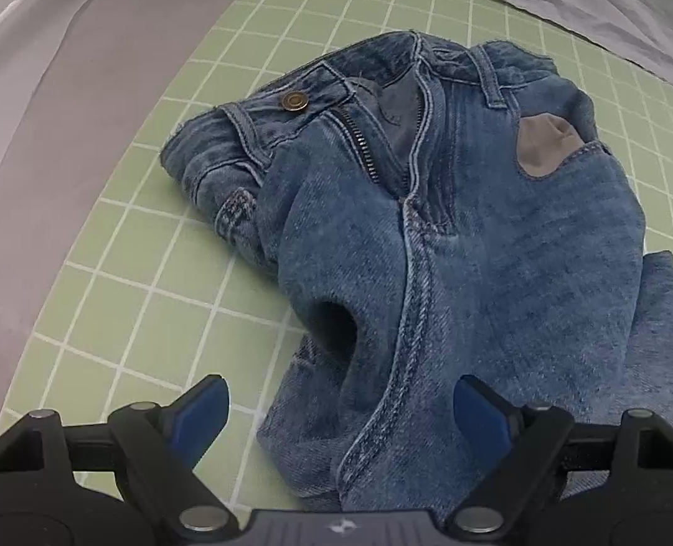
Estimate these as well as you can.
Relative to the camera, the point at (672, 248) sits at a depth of 11 inches.
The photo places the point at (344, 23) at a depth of 14 inches.
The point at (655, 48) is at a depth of 15 inches.
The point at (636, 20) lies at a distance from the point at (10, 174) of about 24 inches.
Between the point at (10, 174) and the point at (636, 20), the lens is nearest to the point at (10, 174).
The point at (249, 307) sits 10 inches from the camera.
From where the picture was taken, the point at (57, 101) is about 12 inches away.
